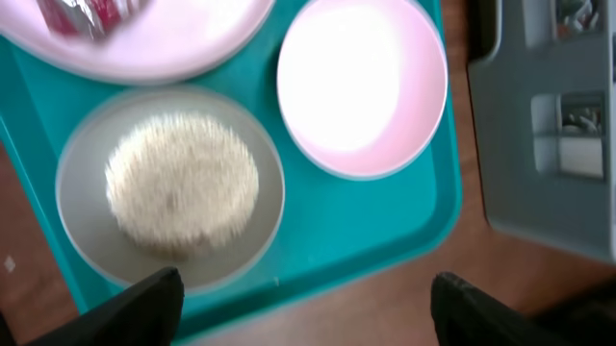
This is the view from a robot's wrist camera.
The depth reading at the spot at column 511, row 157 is 0.26 metres.
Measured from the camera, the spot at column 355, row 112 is 0.24 metres away.
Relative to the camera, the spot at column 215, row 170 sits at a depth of 0.21 metres.
